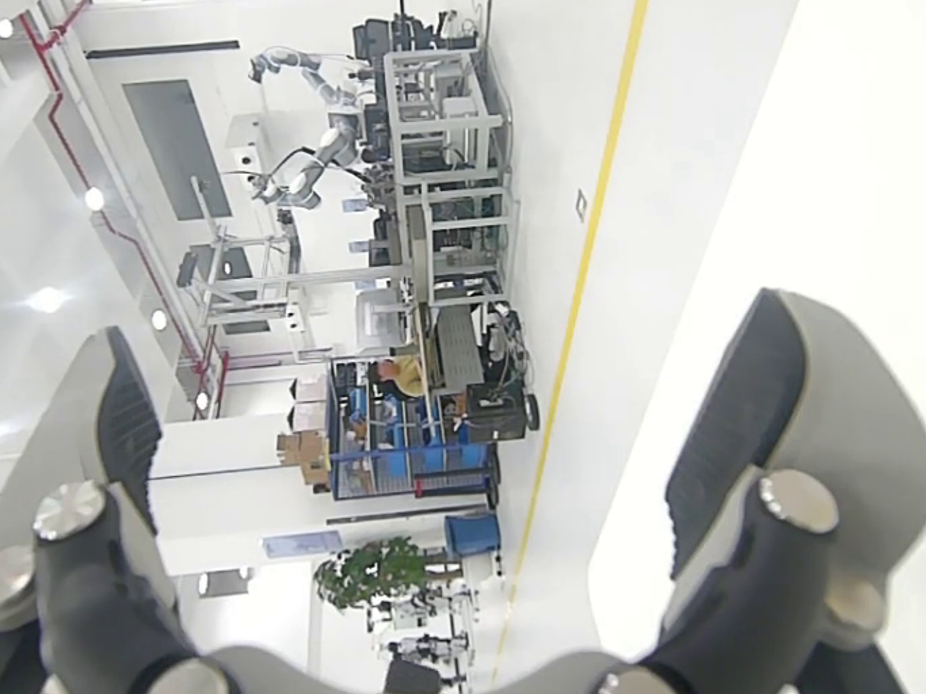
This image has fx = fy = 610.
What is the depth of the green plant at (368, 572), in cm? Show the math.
Real size ≈ 109.1 cm
Endpoints: (316, 588), (425, 556)
Size in pixels = √((425 - 316)² + (588 - 556)²) = 114 px
Depth = focal length × real size / size in pixels = 610 × 109.1 / 114 = 583.8 cm
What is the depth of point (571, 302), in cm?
313.6
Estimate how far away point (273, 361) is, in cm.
679.4
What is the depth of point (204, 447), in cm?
580.3
